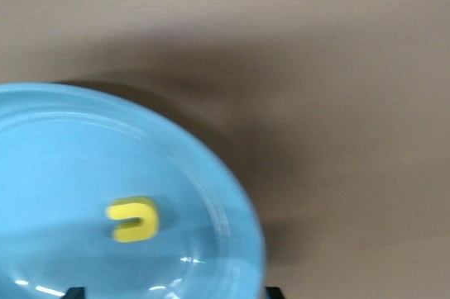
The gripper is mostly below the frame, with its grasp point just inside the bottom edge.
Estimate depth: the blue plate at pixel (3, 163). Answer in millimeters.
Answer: ~160 millimeters
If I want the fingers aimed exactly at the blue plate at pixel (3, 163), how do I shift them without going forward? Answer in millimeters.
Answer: left by 86 millimeters, up by 68 millimeters
